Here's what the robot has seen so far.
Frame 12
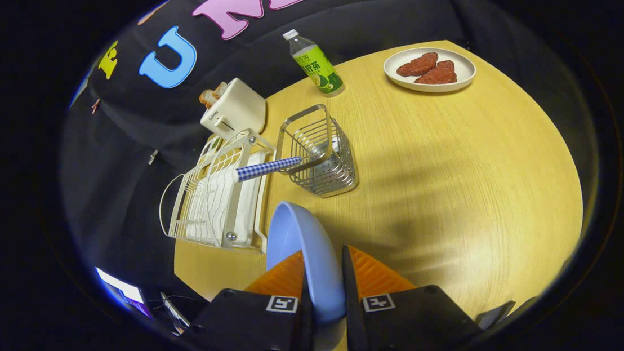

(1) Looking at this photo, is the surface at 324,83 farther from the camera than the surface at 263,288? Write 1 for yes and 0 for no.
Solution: 1
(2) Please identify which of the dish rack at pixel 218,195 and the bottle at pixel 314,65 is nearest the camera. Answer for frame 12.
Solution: bottle
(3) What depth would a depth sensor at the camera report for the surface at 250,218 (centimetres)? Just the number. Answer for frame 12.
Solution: 32.4
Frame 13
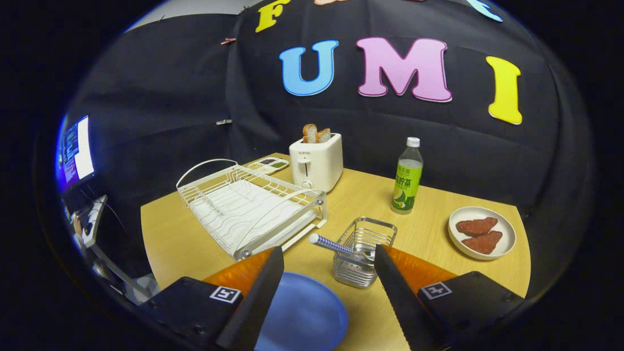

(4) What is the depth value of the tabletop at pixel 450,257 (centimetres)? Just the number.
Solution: 25.0
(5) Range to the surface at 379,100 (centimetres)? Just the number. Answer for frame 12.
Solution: 31.1
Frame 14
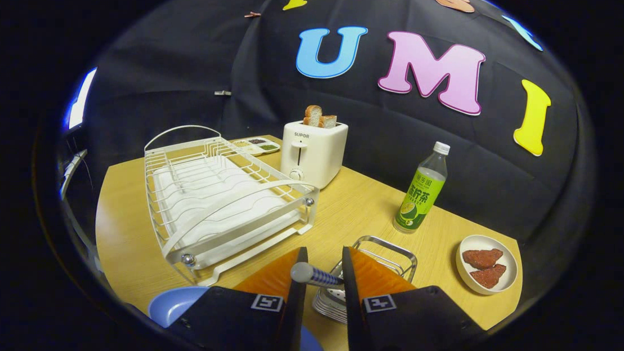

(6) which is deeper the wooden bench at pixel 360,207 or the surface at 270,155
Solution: surface at 270,155
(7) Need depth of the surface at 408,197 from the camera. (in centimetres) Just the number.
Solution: 31.4
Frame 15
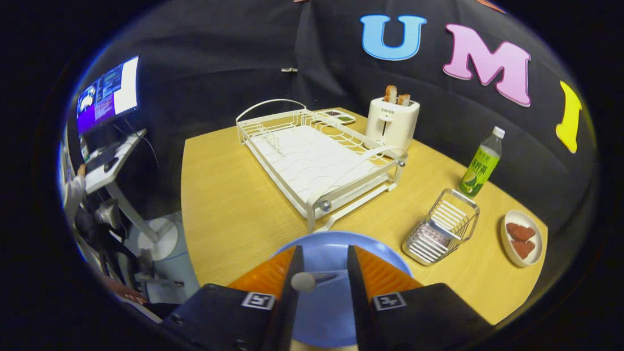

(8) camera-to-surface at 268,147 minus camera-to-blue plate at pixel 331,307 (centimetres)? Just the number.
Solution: 32.5
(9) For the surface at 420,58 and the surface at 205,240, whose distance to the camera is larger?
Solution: surface at 420,58
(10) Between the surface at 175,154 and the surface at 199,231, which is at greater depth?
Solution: surface at 175,154
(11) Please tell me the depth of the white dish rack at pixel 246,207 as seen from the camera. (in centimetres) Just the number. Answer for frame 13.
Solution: 47.6
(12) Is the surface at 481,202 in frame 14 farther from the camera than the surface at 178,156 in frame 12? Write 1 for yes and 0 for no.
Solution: 0
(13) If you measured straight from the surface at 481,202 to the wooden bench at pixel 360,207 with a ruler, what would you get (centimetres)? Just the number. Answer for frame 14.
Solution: 44.4
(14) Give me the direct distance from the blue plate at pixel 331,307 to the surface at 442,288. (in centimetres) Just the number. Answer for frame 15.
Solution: 17.3
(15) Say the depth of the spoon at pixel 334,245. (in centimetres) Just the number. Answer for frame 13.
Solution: 20.4
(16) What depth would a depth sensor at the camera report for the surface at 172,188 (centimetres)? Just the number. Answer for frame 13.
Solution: 81.2
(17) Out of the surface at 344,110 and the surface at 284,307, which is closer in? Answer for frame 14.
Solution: surface at 284,307
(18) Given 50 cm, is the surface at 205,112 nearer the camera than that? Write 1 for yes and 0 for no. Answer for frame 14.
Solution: 0
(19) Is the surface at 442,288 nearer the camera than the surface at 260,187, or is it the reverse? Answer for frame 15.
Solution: surface at 442,288
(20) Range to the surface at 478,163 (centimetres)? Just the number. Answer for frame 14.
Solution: 39.1
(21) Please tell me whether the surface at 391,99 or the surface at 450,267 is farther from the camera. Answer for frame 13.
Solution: surface at 391,99
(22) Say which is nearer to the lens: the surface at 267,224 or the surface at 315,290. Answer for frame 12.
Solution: surface at 315,290
